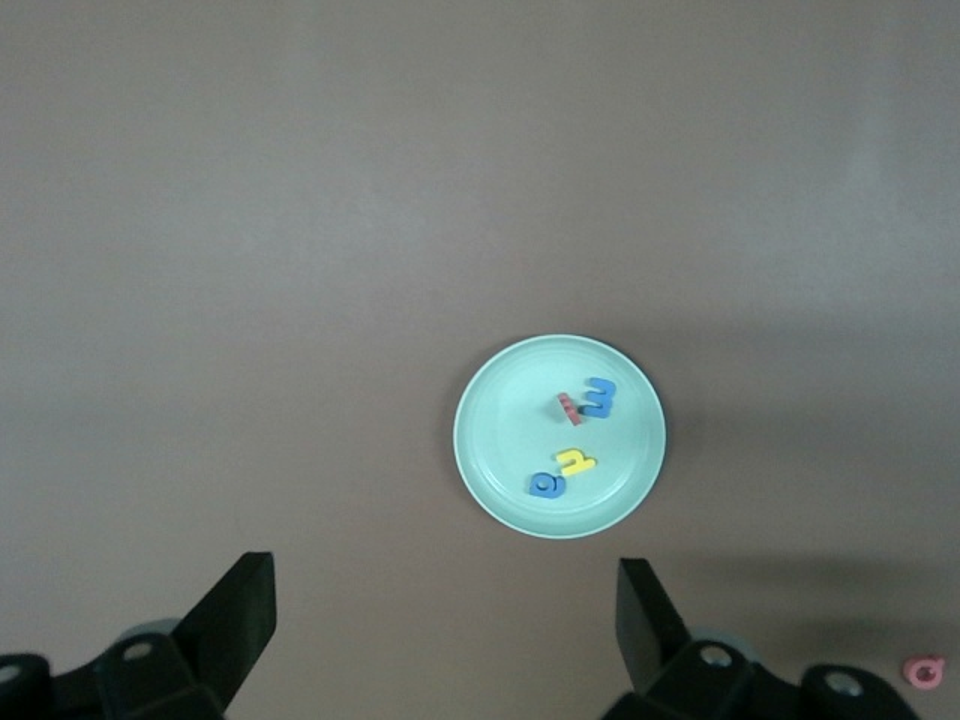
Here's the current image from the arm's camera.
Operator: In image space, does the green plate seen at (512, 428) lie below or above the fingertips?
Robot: Above
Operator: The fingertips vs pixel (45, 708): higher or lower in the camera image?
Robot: Higher
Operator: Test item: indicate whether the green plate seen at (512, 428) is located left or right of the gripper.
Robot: Right
